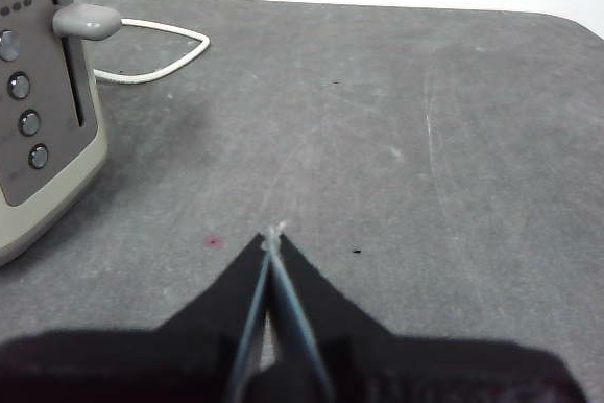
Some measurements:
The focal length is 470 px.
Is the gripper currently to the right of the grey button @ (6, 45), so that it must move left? yep
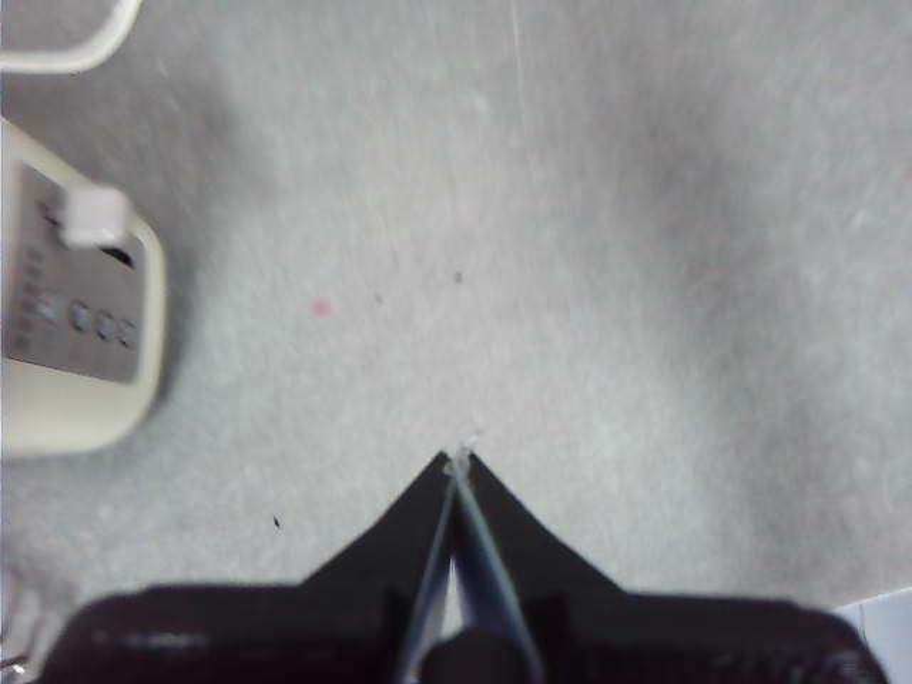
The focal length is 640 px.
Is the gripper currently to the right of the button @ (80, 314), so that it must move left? yep
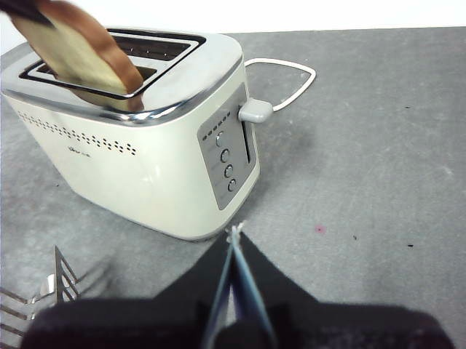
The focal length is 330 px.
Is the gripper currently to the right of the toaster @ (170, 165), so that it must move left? yep
